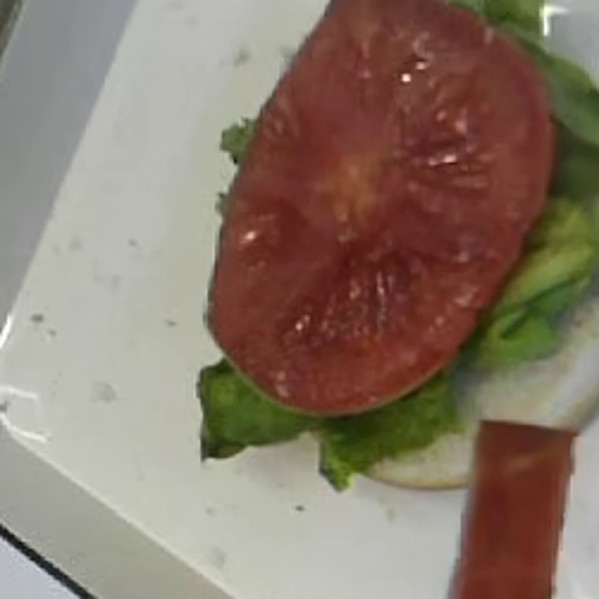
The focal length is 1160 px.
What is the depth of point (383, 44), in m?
0.216
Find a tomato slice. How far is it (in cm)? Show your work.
Pixel: (390, 187)
Edges: (280, 402), (474, 16)
Size in pixels = sqrt((474 - 280)^2 + (402 - 16)^2) = 432 px
Actual size: about 8.1 cm
Depth = focal length * actual size / size in pixels = 1160 * 8.1 / 432 = 21.8 cm
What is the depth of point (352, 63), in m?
0.218
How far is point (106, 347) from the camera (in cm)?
29.6
